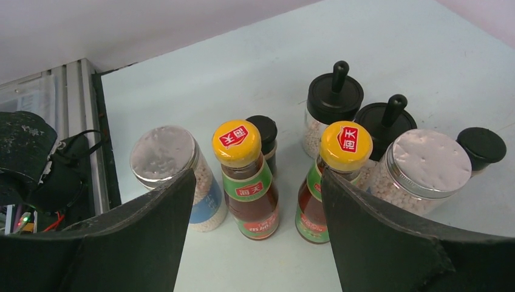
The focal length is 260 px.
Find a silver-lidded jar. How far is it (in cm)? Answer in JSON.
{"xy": [167, 153], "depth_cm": 21.9}
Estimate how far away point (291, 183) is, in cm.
35.8
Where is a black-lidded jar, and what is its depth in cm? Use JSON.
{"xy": [263, 123], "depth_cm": 28.5}
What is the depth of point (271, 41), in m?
0.524
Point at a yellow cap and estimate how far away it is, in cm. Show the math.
Pixel: (345, 143)
Opposite edges: (321, 138), (370, 154)
Span in pixels = sqrt((370 - 321)^2 + (154 - 138)^2) = 52 px
True span: about 3.1 cm
Depth = focal length * true span / span in pixels = 260 * 3.1 / 52 = 15.5 cm
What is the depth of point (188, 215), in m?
0.136
